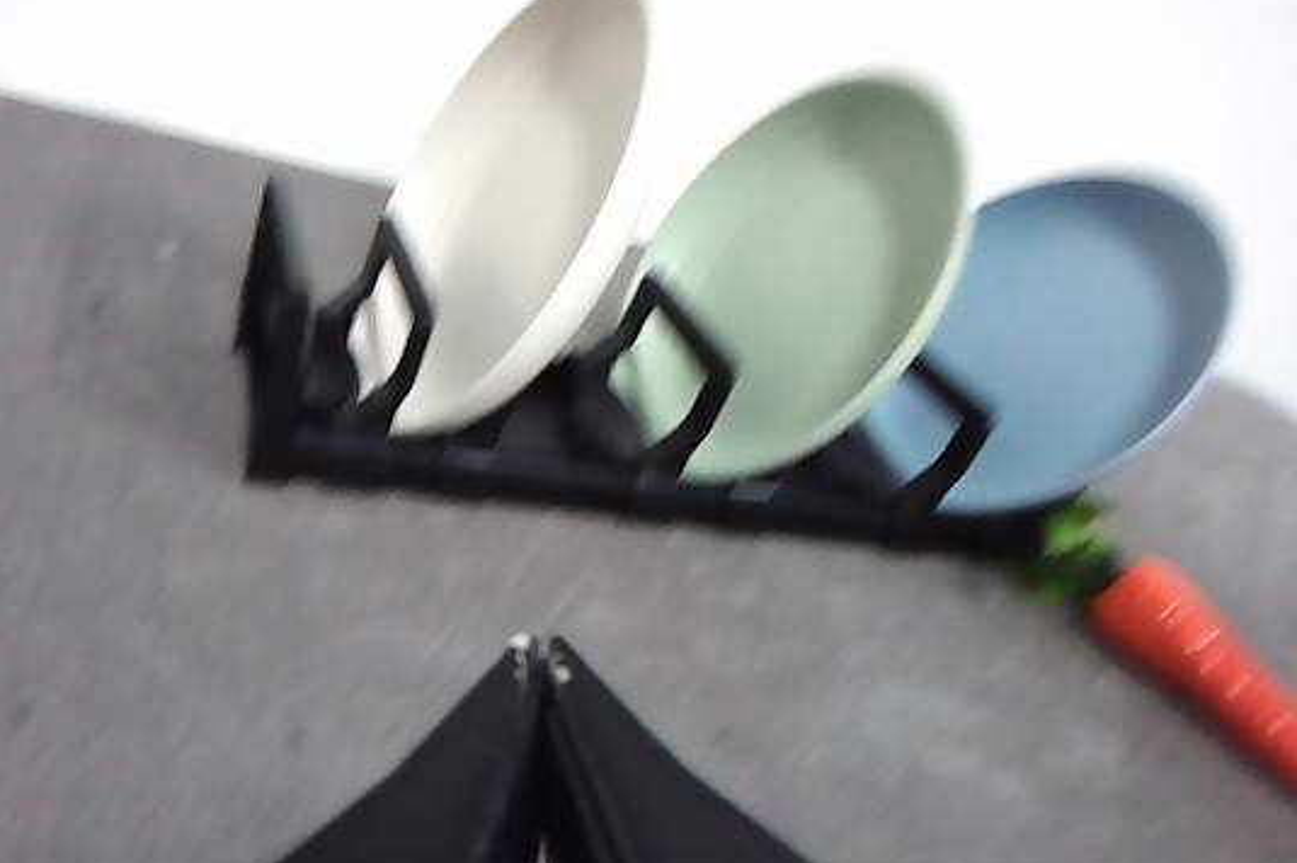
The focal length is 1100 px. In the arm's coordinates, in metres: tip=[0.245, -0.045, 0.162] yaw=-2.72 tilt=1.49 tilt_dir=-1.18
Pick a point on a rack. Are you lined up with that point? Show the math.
Rack: at (561, 444)
Spot straight below the gripper: below the image
Gap right in the image: about 0.052 m
Gap up in the image: about 0.351 m
Image right, in the arm's axes = (cos(yaw), sin(yaw)) = (cos(-2.72), sin(-2.72)) = (-0.912, -0.409)
Image up, in the arm's axes = (-sin(yaw), cos(yaw)) = (0.409, -0.912)
Move = gap right * image right + gap up * image up = 0.052 * (-0.912, -0.409) + 0.351 * (0.409, -0.912) = (0.096, -0.341) m
New position = tip + move = (0.245, -0.045) + (0.096, -0.341) = (0.341, -0.386) m
Distance to move = sqrt(0.096^2 + (-0.341)^2) = 0.354 m
Lined up (within 0.02 m)? 0.354 >= 0.02, so no
